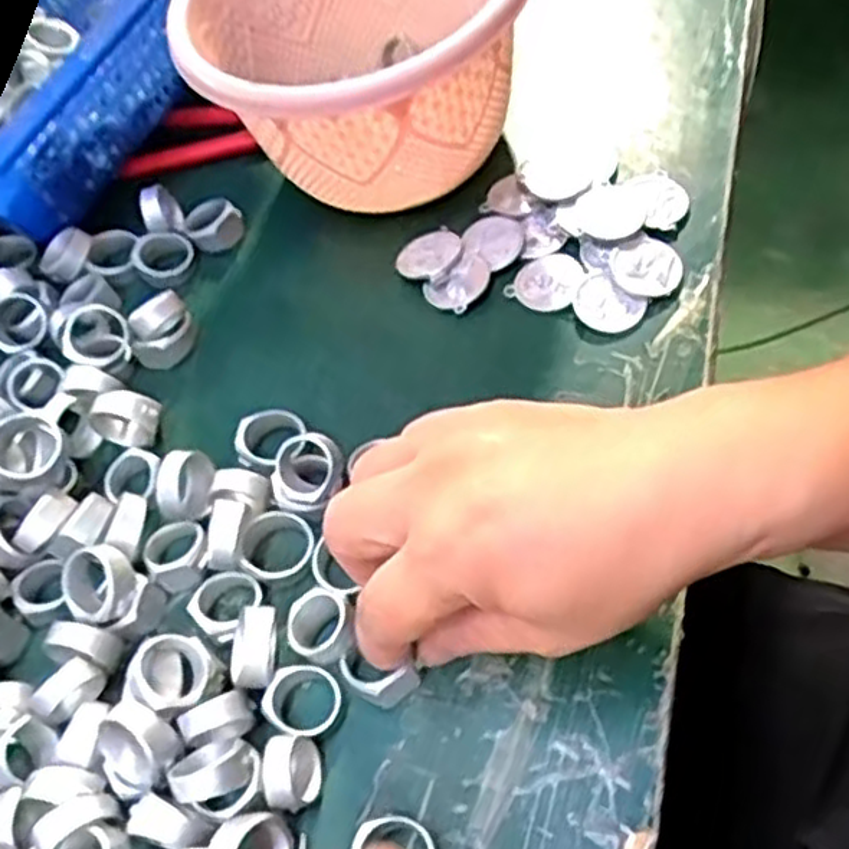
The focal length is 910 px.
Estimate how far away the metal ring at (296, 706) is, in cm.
29.7
